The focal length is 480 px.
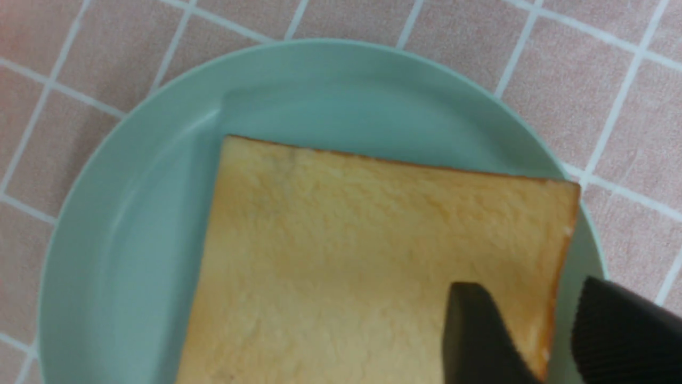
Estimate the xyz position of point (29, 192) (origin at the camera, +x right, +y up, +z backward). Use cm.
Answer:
(-13.4, 0.2, -20.5)

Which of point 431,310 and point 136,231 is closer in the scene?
point 431,310

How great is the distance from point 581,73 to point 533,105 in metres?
0.023

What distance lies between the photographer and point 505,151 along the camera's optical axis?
0.549 feet

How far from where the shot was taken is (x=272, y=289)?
154 mm

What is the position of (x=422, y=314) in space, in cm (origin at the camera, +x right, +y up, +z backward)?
(2.4, -3.6, -14.9)

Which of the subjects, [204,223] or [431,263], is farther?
[204,223]

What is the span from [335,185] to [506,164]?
6.2 cm

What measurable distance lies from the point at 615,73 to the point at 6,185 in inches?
10.12

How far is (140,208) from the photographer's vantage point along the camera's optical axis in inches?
7.71

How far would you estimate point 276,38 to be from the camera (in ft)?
0.677

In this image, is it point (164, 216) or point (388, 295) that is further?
point (164, 216)

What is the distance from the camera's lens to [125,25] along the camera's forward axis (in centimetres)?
21.2

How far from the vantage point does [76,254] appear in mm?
187

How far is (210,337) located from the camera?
15.3cm

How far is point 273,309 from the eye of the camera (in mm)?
153

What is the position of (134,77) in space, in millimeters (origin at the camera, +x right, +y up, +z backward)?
(-91, 52, -209)

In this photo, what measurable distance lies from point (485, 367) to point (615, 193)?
5.30 inches

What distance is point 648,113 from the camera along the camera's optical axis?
19.1cm

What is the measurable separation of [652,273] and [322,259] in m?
0.128

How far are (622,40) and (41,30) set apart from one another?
248 millimetres
